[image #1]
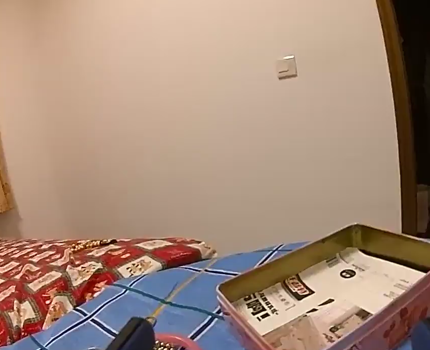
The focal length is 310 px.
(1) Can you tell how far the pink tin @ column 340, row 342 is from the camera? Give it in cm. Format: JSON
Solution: {"answer_cm": 17.0}
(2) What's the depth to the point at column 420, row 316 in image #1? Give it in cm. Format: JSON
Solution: {"answer_cm": 20.2}
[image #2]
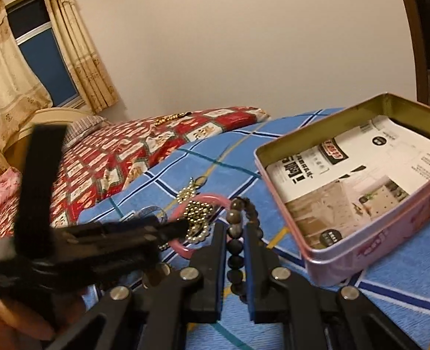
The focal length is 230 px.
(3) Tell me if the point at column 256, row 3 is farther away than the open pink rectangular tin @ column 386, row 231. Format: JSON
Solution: {"answer": true}
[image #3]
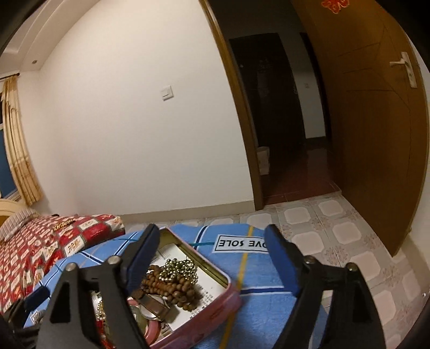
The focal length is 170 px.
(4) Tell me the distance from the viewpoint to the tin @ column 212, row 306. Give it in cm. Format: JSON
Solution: {"answer_cm": 10.8}
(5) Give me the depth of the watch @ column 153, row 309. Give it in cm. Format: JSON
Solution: {"answer_cm": 13.6}
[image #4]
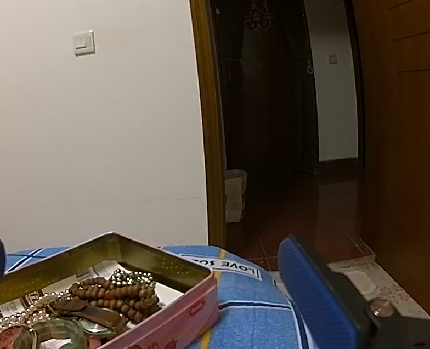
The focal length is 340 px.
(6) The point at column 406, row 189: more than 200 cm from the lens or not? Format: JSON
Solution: {"answer": false}
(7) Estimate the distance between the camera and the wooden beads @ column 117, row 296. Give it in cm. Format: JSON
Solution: {"answer_cm": 26.9}
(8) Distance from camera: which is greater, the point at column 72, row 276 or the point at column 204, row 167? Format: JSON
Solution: {"answer": "point at column 204, row 167"}
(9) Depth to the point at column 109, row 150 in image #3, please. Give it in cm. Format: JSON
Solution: {"answer_cm": 130.3}
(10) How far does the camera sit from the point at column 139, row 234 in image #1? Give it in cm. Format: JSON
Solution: {"answer_cm": 192.0}
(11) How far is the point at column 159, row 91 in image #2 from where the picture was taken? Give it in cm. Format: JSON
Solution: {"answer_cm": 223.0}
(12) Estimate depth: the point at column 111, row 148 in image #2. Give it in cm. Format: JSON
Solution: {"answer_cm": 79.6}
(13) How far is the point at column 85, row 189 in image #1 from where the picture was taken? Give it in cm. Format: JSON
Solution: {"answer_cm": 208.3}
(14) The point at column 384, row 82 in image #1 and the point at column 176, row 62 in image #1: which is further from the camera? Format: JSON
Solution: {"answer": "point at column 176, row 62 in image #1"}
